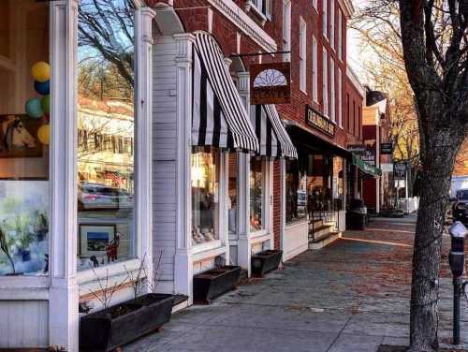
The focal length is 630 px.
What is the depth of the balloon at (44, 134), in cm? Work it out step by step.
Endpoints: (44, 124), (44, 145)
Actual size ≈ 22.2 cm
Apparent size = 145 − 124 = 21 px
Distance = focal length × actual size ÷ apparent size = 630 × 22.2 ÷ 21 = 666.0 cm
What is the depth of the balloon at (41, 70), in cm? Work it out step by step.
Endpoints: (40, 61), (40, 82)
Actual size ≈ 22.2 cm
Apparent size = 82 − 61 = 21 px
Distance = focal length × actual size ÷ apparent size = 630 × 22.2 ÷ 21 = 666.0 cm
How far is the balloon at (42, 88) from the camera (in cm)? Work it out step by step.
Endpoints: (33, 87), (50, 87)
Actual size ≈ 17.1 cm
Apparent size = 50 − 33 = 17 px
Distance = focal length × actual size ÷ apparent size = 630 × 17.1 ÷ 17 = 633.7 cm
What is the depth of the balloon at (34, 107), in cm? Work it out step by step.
Endpoints: (34, 97), (34, 118)
Actual size ≈ 23.0 cm
Apparent size = 118 − 97 = 21 px
Distance = focal length × actual size ÷ apparent size = 630 × 23.0 ÷ 21 = 690.0 cm
